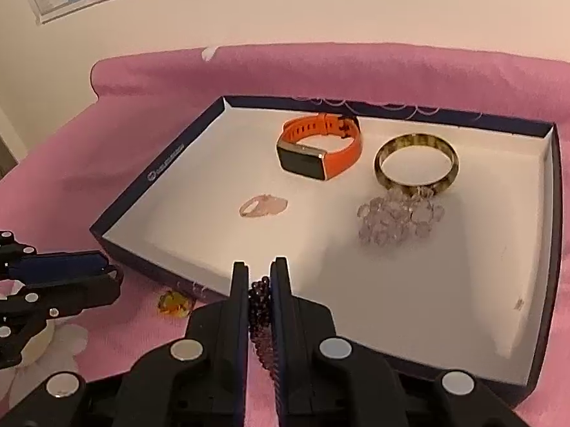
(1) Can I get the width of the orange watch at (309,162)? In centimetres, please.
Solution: 6.4 centimetres.
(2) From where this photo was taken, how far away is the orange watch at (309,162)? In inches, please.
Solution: 11.3 inches.
